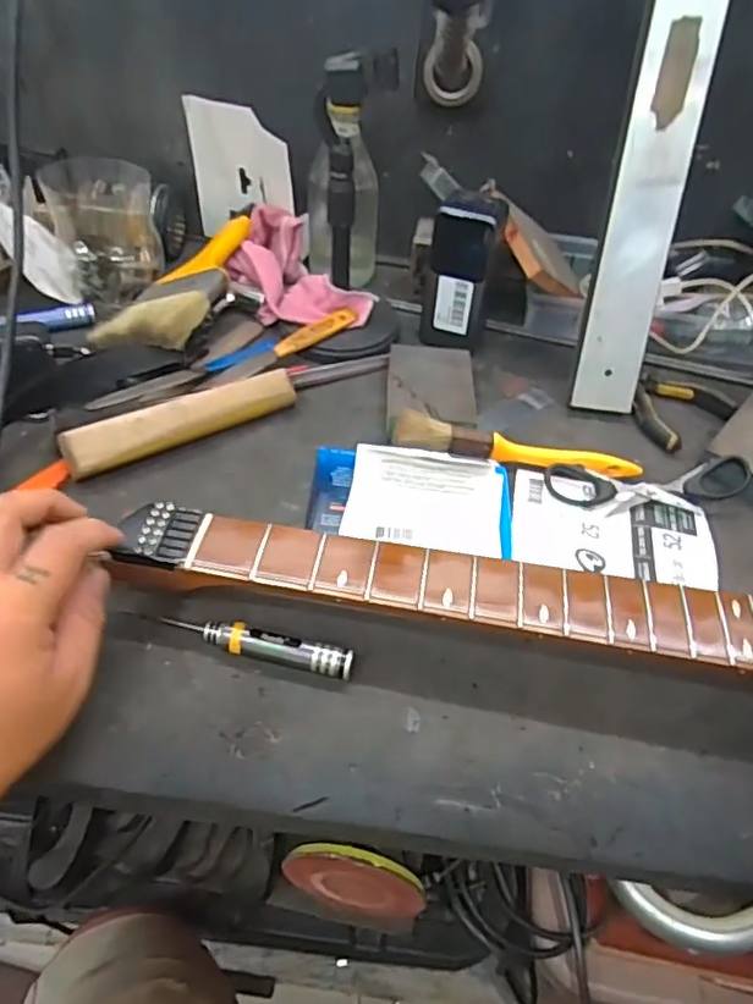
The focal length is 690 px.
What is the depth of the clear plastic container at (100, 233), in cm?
65.0
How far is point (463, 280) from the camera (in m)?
0.587
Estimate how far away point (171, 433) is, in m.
0.499
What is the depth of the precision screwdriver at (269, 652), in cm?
40.5
